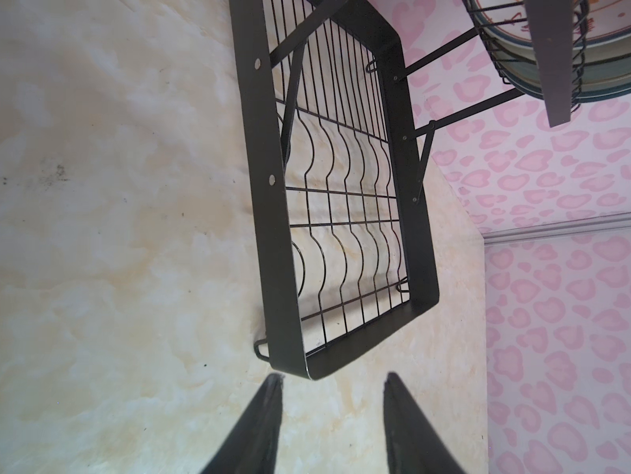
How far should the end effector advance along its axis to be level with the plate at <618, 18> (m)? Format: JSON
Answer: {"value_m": 0.17}
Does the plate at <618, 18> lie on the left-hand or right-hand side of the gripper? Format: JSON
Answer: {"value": "right"}
